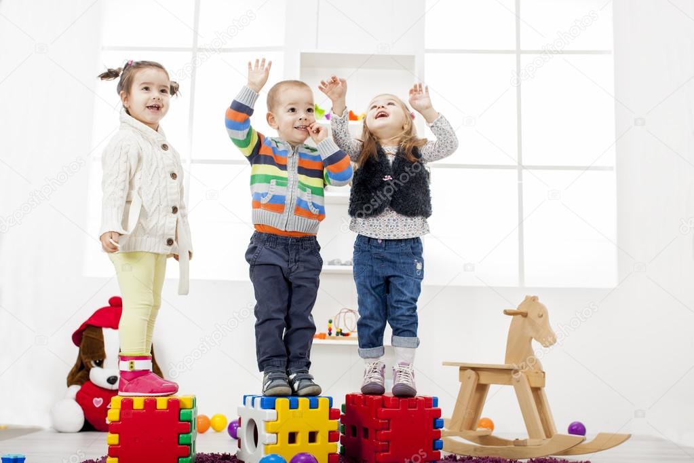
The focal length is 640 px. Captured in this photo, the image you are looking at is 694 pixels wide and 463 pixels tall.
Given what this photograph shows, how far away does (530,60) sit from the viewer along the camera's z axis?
3.49 m

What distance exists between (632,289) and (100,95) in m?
2.95

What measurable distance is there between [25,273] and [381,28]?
7.36ft

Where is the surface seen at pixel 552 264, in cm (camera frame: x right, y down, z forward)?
(109, 17, 340)

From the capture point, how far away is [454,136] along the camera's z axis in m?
2.29

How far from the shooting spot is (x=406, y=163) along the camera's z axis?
7.37 feet

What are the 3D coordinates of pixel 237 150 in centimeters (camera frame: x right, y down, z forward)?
(-58, -43, 343)

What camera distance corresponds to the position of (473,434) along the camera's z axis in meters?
2.50

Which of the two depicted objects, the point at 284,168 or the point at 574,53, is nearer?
the point at 284,168

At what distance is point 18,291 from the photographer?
3215 mm

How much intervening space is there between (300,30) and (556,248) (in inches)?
70.8

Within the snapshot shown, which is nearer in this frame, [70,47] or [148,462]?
[148,462]

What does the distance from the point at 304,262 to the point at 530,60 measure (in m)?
2.09

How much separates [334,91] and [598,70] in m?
1.89

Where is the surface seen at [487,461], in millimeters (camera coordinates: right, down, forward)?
(476, 781, 2184)

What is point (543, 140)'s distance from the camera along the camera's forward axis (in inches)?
137

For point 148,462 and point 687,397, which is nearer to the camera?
point 148,462

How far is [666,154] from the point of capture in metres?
3.18

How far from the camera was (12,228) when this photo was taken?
3.23 m

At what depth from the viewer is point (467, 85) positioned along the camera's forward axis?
351 centimetres

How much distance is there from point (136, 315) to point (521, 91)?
7.92 ft
